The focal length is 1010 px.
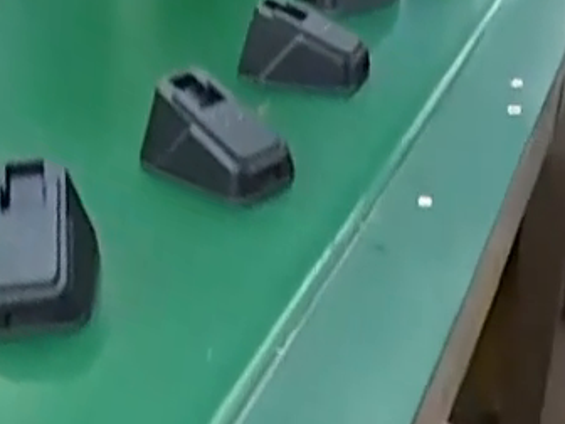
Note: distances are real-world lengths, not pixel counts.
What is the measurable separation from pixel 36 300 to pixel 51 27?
2.317 ft

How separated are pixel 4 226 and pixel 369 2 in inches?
17.14

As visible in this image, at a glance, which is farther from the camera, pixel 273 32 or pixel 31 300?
pixel 273 32

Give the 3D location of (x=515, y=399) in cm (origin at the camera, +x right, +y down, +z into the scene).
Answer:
(27.1, 21.9, 116.7)

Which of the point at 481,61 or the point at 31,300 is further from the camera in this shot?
the point at 481,61

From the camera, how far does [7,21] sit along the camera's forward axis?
997 mm

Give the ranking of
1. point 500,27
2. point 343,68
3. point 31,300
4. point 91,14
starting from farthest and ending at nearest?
point 91,14 → point 500,27 → point 343,68 → point 31,300

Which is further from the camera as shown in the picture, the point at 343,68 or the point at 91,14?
the point at 91,14

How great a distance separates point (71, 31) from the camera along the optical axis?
103.2 centimetres

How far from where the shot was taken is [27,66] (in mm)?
1012

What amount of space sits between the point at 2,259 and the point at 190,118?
0.12m

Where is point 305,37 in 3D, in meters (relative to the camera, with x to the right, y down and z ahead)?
(0.013, -0.096, 0.560)

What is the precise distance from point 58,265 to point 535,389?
0.90 m

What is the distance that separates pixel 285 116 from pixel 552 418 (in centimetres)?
88.9

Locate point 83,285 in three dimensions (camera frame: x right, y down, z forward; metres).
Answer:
(-0.073, 0.027, 0.376)

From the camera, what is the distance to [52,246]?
0.37 m

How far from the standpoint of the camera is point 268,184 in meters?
0.46

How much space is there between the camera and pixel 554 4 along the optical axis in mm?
726

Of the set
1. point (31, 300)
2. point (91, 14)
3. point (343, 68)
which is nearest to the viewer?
point (31, 300)

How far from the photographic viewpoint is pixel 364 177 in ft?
1.93

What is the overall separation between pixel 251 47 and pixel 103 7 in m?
0.50

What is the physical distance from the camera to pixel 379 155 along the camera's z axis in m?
0.58

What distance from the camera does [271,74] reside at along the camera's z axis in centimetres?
57.7
